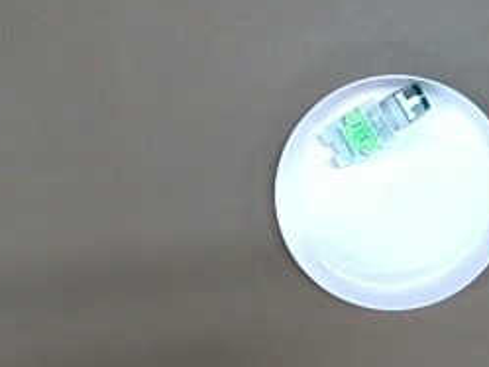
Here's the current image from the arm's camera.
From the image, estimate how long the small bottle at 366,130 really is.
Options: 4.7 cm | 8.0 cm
8.0 cm
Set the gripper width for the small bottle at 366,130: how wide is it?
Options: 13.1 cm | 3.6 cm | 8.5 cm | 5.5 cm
3.6 cm
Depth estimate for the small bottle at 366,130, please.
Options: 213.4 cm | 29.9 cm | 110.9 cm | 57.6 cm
57.6 cm
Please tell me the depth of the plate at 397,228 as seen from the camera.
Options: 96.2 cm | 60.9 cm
60.9 cm
